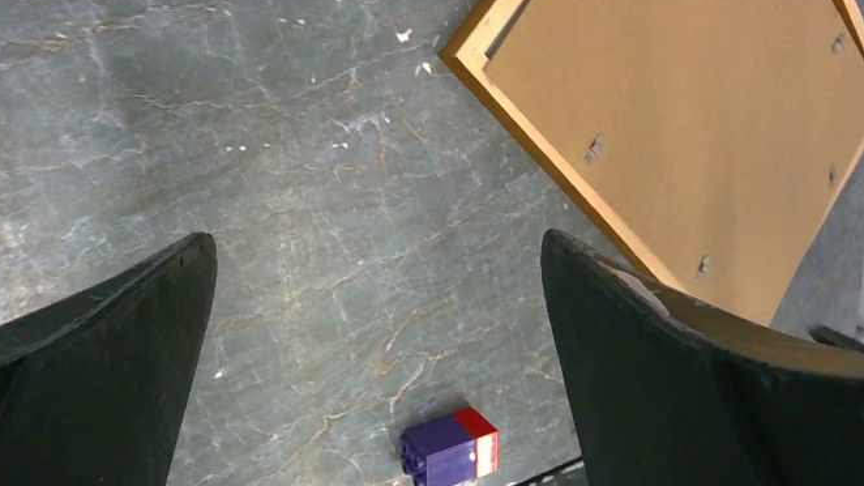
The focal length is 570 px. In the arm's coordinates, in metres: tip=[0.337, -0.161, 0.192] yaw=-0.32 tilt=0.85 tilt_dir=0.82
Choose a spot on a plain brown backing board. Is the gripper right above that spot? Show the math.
Plain brown backing board: pixel (672, 54)
Spot straight below the gripper: (236, 170)
Offset right in the image ≈ 0.325 m
Offset up in the image ≈ 0.072 m
Image right, in the arm's axes = (cos(yaw), sin(yaw)) = (cos(-0.32), sin(-0.32)) = (0.949, -0.315)
Image up, in the arm's axes = (-sin(yaw), cos(yaw)) = (0.315, 0.949)
Move = offset right × image right + offset up × image up = 0.325 × (0.949, -0.315) + 0.072 × (0.315, 0.949) = (0.331, -0.034) m
New position = tip + move = (0.337, -0.161) + (0.331, -0.034) = (0.668, -0.195) m
Length of the move = √(0.331² + (-0.034)²) = 0.333 m
Lined up (within 0.02 m)? 0.333 ≥ 0.02, so no
